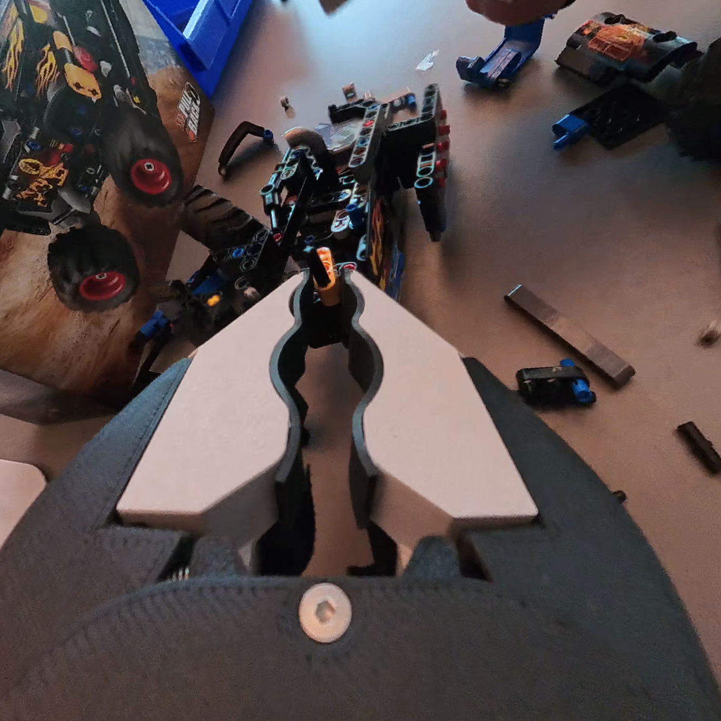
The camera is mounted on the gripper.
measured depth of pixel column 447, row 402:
3.4 inches
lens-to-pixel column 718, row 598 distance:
5.4 inches
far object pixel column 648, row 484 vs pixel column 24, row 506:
pixel column 24, row 506
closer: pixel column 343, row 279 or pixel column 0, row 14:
pixel column 343, row 279
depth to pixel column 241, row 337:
3.9 inches
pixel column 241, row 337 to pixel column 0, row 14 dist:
8.5 inches
